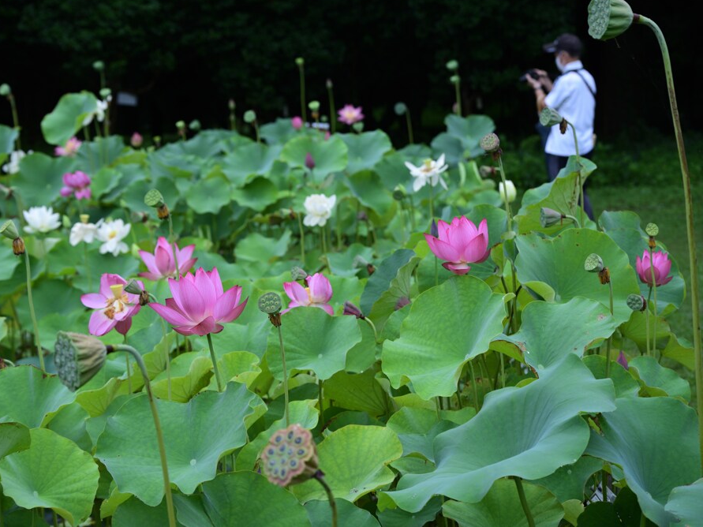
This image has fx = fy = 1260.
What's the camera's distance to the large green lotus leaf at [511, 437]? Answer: approximately 8.3 feet
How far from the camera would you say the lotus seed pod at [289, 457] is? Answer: approximately 7.0 feet
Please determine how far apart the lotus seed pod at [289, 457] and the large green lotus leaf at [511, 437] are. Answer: approximately 1.9 feet
